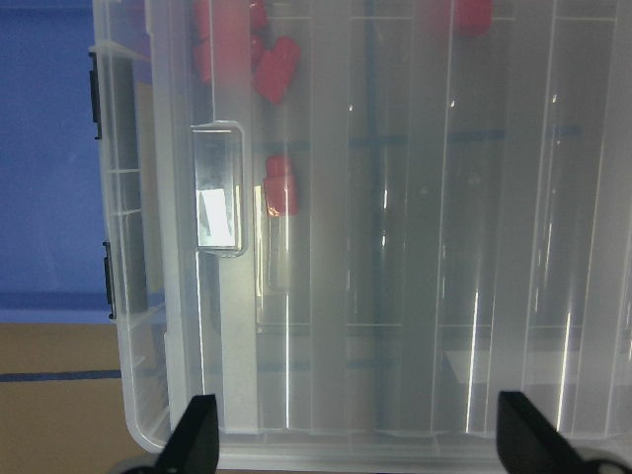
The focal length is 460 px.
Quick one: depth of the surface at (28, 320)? 46.7 centimeters.
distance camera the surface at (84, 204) 46.6 centimeters.
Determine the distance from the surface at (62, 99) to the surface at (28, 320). 22.6 centimeters.
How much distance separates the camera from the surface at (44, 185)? 46.3 centimeters.
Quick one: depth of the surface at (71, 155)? 45.7 centimeters.
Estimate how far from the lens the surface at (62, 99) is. 44.8 centimeters.
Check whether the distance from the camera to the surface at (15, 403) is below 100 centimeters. Yes.
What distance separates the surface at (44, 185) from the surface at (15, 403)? 25.2 centimeters.
